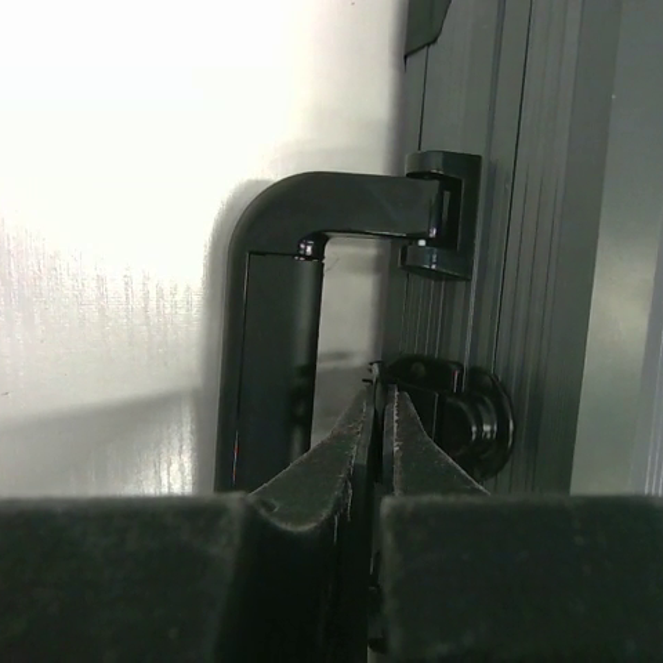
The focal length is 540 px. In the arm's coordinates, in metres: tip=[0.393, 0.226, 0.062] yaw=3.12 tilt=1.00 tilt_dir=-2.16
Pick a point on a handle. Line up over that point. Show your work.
Handle: pixel (283, 231)
Spot straight below the gripper: (304, 385)
Gap right in the picture ≈ -0.017 m
Gap up in the picture ≈ 0.048 m
Picture right, in the arm's axes = (cos(yaw), sin(yaw)) = (cos(3.12), sin(3.12)) = (-1.000, 0.022)
Picture up, in the arm's axes = (-sin(yaw), cos(yaw)) = (-0.022, -1.000)
Move = gap right × picture right + gap up × picture up = -0.017 × (-1.000, 0.022) + 0.048 × (-0.022, -1.000) = (0.016, -0.048) m
Target = tip + move = (0.393, 0.226) + (0.016, -0.048) = (0.409, 0.178) m
Distance to move = √(0.016² + (-0.048)²) = 0.051 m
Already lined up (within 0.02 m)? 0.051 ≥ 0.02, so no
